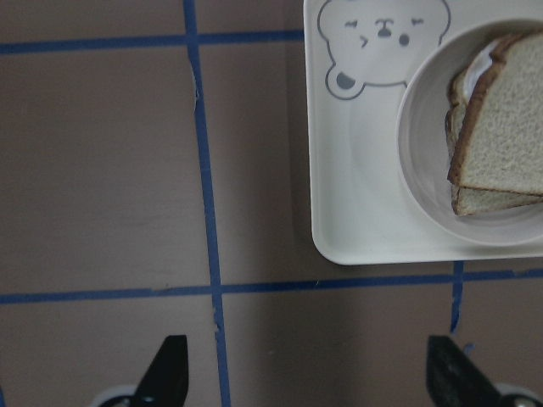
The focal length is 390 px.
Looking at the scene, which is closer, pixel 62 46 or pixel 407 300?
pixel 62 46

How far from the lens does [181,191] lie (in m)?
0.371

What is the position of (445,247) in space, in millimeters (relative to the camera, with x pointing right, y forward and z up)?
(167, 381, -41)

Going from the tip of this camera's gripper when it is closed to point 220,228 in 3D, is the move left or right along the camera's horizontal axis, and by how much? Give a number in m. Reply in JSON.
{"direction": "left", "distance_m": 0.064}

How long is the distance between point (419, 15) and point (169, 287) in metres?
0.341

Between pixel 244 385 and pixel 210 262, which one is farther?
pixel 244 385

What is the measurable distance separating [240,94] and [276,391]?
11.91 inches

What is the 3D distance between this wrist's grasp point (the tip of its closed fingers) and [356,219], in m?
0.230

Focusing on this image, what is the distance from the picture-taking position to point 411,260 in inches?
14.70

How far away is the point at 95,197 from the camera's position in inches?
14.64

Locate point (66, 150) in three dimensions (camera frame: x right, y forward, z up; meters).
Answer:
(-0.191, 0.363, 0.051)

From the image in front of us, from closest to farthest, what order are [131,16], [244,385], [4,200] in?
[131,16] < [4,200] < [244,385]

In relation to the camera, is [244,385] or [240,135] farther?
[244,385]

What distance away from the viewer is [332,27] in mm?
343

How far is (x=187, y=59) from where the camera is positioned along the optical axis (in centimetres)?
34.9

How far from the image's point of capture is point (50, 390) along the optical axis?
0.411m

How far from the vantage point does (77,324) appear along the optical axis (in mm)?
397

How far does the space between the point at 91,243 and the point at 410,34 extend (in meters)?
0.353

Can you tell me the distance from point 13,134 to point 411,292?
0.408 metres

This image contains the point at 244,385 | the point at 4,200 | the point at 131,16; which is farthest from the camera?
the point at 244,385

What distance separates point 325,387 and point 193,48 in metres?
0.358

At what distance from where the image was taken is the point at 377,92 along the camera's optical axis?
355 mm

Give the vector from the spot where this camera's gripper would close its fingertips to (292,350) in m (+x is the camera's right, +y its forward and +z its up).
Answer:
(0.007, 0.243, -0.092)

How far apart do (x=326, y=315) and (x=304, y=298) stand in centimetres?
3.0

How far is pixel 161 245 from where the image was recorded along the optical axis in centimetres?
38.1

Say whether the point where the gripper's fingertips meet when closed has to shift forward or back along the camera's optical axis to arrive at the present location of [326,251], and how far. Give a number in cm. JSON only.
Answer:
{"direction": "forward", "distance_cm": 21.3}

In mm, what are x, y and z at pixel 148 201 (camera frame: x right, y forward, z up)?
(-119, 373, 4)
